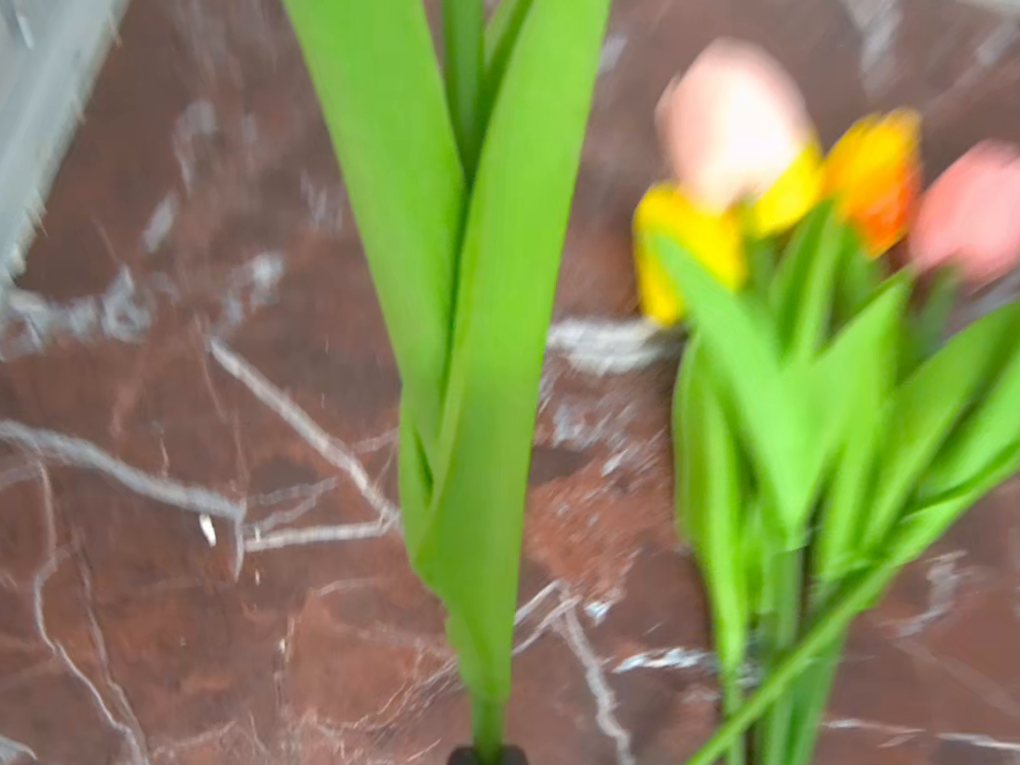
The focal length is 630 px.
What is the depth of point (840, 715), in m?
0.220
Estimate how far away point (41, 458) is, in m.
0.220
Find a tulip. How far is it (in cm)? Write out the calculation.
Pixel: (732, 121)
Edges: (679, 78), (779, 179)
Apparent size = √((779 - 679)² + (179 - 78)²) = 142 px
True size ≈ 4.3 cm
Depth = focal length × true size / apparent size = 630 × 4.3 / 142 = 19.1 cm
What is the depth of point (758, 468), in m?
0.204
